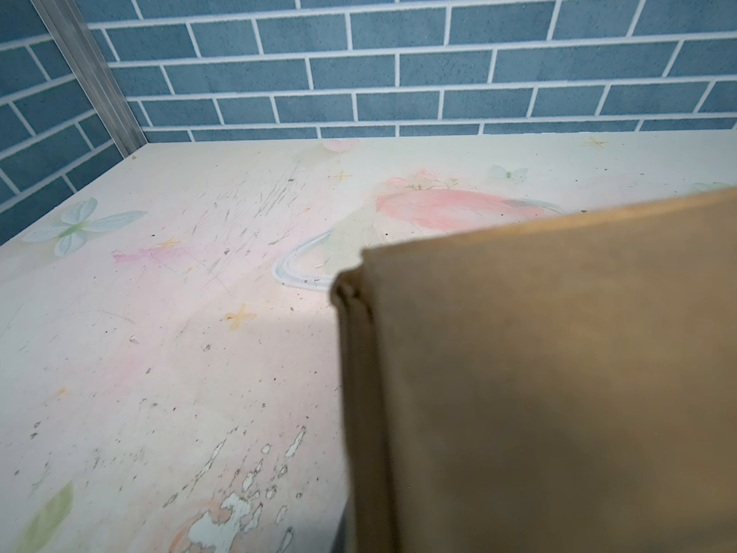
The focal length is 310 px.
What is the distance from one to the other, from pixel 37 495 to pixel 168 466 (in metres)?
0.067

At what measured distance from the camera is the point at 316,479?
5.94 inches

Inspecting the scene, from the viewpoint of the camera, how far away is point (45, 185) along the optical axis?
432 millimetres

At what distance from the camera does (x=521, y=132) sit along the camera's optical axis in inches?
18.76

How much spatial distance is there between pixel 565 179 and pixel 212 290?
0.378m

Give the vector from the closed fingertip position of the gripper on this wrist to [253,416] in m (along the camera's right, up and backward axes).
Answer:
(-0.069, -0.019, -0.088)

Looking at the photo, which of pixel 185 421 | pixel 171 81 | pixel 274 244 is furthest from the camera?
pixel 171 81

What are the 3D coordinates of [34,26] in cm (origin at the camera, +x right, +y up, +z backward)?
(-42.1, 29.5, -43.0)

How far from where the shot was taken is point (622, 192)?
324mm

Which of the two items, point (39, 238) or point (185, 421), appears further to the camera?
point (39, 238)

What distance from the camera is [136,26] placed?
1.509 feet

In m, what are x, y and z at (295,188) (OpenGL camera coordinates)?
(-0.087, 0.096, -0.379)

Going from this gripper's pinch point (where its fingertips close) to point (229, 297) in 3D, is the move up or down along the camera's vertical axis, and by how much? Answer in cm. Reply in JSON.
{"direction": "up", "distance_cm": 4.2}

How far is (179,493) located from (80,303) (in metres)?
0.198

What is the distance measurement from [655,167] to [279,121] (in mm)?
507

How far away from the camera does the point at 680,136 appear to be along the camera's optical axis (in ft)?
1.342

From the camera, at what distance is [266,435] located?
0.555ft

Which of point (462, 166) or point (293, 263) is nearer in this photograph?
point (293, 263)

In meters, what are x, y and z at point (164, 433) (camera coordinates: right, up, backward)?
(-0.117, -0.085, -0.175)

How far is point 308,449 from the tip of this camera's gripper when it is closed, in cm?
8.5

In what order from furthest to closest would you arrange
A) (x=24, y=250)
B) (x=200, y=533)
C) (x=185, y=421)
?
1. (x=24, y=250)
2. (x=185, y=421)
3. (x=200, y=533)

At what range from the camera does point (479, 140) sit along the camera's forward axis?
0.438m

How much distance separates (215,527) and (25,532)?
0.096 meters

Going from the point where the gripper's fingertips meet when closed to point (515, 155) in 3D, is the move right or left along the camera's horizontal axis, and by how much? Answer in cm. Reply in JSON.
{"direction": "right", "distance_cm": 18.5}

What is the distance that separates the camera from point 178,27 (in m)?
0.456

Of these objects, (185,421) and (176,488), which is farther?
(185,421)

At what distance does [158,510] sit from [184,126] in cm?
55.4
